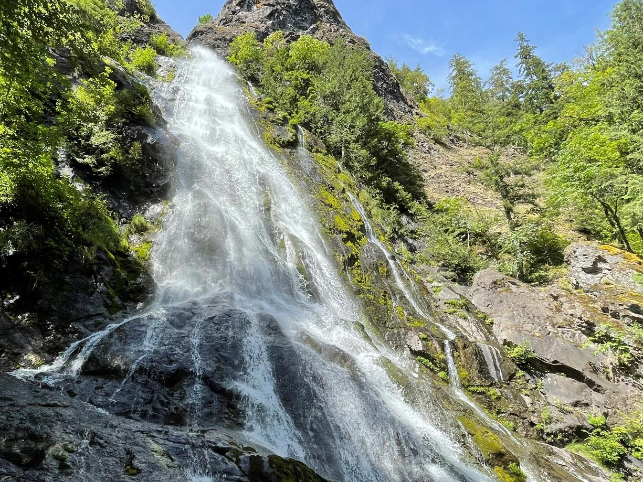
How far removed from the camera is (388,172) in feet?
87.6

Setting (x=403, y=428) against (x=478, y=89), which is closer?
(x=403, y=428)

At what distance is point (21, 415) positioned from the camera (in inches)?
174

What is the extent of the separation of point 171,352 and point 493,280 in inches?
512

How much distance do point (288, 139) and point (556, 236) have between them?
14.7 meters

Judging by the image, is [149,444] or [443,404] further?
[443,404]

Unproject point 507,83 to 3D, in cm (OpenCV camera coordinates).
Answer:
(1894, -1646, 4293)

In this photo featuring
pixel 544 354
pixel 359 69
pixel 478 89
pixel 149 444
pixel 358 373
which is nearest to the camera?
pixel 149 444

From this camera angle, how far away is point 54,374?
6.78 metres

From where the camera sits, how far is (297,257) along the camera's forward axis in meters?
14.6

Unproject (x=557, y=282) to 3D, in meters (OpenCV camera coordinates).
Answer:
(9.23, 1.68, 16.61)

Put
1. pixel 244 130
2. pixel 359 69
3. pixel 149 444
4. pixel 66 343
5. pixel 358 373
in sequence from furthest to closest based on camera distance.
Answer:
pixel 359 69 → pixel 244 130 → pixel 358 373 → pixel 66 343 → pixel 149 444

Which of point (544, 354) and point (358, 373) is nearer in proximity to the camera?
point (358, 373)

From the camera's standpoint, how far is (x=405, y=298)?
611 inches

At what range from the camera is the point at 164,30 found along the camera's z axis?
3811 centimetres

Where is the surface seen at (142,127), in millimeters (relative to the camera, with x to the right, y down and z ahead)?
(-8171, -5137, 16623)

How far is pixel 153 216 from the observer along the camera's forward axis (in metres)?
14.3

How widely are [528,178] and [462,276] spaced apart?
534 inches

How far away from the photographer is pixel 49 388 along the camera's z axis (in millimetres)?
6058

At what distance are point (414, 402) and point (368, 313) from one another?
14.5 ft

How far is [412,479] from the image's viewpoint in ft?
24.7

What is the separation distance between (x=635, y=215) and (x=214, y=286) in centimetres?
1484

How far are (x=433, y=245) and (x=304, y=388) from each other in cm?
1371
